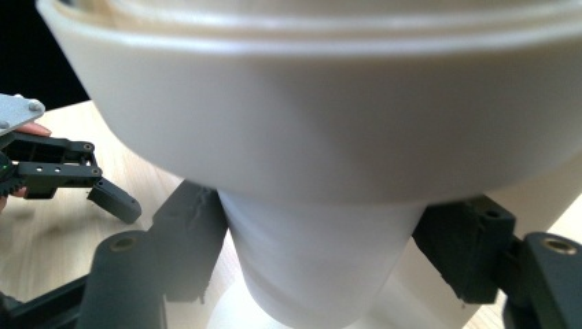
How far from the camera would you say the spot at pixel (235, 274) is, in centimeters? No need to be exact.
21 cm

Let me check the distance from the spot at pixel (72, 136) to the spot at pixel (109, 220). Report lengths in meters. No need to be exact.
0.17 m

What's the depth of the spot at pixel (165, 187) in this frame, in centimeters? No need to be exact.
29 cm

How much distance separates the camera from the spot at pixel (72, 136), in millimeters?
357 mm

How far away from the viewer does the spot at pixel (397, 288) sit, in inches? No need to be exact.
8 in

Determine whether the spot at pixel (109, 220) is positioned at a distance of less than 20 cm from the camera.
No

